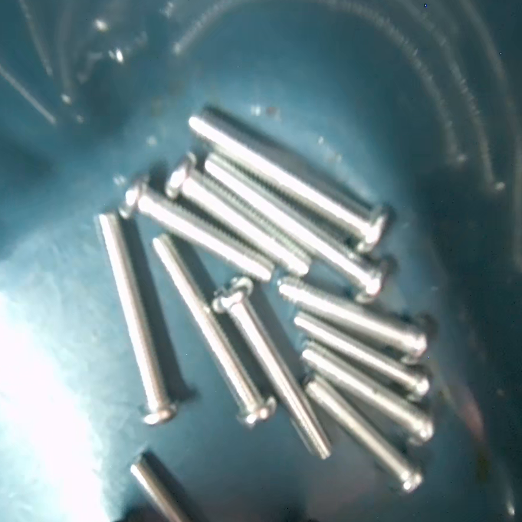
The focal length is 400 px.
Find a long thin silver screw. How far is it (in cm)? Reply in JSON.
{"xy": [161, 406], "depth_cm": 9.0}
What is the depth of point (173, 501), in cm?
9.5
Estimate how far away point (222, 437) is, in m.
0.094
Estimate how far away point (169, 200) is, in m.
0.083
